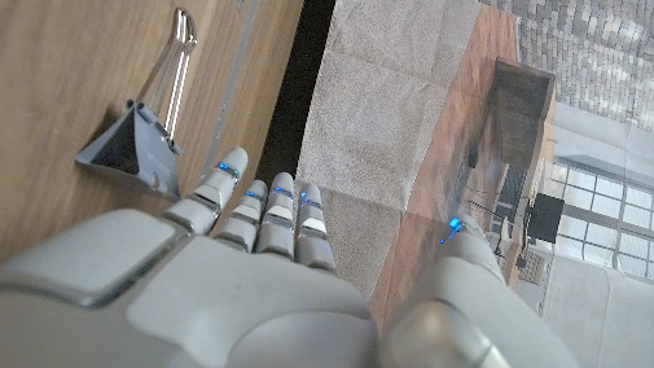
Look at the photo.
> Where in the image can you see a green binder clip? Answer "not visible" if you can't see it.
not visible
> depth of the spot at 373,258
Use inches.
roughly 18.9 inches
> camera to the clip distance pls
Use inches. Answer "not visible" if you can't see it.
roughly 5.0 inches
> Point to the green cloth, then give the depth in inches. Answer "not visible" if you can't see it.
not visible
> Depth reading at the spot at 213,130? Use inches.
roughly 10.1 inches
